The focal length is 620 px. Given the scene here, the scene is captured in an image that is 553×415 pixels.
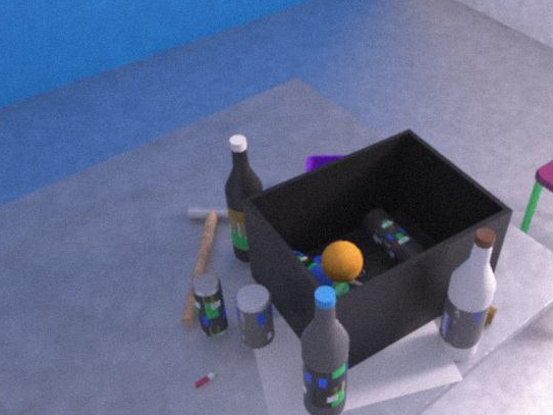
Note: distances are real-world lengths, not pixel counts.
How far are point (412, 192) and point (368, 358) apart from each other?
40.3cm

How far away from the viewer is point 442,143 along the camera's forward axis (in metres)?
2.849

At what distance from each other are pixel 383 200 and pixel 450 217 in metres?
0.172

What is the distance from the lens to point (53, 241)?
1.426 metres

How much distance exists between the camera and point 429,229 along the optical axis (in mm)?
1359

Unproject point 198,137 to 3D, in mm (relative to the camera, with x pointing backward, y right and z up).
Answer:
(-1684, -208, 187)

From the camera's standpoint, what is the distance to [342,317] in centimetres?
101.0

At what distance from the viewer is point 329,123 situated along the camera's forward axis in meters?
1.701

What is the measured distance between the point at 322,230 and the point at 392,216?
19.2cm

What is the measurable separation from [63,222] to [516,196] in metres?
1.864

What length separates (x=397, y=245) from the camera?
128.0cm

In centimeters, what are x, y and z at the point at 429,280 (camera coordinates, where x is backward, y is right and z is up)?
(-109.5, 27.5, -13.2)

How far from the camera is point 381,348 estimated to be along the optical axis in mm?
1155

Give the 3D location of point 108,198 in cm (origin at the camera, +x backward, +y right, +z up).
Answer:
(-152.2, -40.1, 2.1)

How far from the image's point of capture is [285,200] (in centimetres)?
121.4

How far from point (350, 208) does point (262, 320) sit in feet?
1.155

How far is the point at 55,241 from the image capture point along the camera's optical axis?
142.5 centimetres
